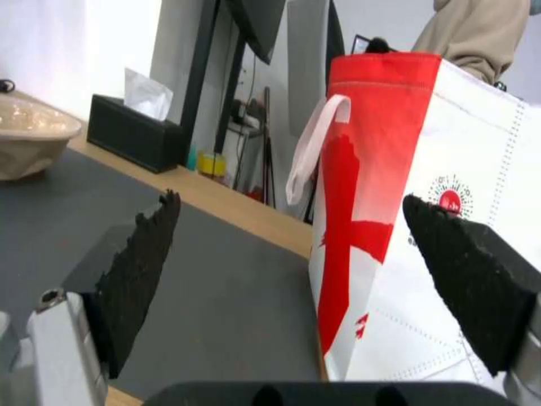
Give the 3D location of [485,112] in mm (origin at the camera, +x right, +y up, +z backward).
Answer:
(203, 64, -258)

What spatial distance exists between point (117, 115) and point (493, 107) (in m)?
0.759

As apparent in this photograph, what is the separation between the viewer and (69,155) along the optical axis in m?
0.570

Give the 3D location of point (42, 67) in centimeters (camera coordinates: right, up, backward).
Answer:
(-72.9, 32.1, -85.9)

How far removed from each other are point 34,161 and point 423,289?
0.554m

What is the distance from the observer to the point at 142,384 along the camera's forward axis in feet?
0.870

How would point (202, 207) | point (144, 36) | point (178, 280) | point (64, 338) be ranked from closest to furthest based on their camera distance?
point (64, 338) → point (178, 280) → point (202, 207) → point (144, 36)

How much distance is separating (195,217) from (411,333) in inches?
16.93

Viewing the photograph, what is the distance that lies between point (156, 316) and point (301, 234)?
490mm

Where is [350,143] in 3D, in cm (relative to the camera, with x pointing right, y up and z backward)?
(9.1, 5.2, -31.8)

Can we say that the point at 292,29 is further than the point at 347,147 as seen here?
Yes

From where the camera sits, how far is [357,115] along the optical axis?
0.312 metres

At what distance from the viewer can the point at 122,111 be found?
69.8cm

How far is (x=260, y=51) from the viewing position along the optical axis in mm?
1385

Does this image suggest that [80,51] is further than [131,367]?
Yes

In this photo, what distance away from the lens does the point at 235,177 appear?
2.158 metres

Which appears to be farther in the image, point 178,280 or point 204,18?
point 204,18

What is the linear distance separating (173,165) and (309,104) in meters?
1.229

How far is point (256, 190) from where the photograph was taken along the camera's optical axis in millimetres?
2932

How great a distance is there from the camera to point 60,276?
1.060 feet

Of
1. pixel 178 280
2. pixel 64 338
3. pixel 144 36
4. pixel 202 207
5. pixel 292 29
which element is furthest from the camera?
pixel 292 29

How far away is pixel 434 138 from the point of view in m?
0.265

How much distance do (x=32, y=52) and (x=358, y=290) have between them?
3.612 feet
